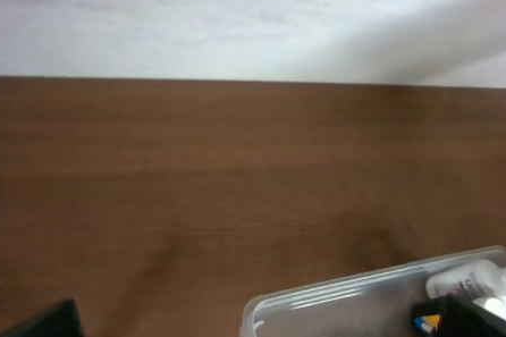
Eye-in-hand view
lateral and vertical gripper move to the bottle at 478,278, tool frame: right by 23 cm / down by 19 cm
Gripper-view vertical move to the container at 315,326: down
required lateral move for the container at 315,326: right
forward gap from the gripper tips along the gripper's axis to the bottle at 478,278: 24 cm
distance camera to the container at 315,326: 43 cm
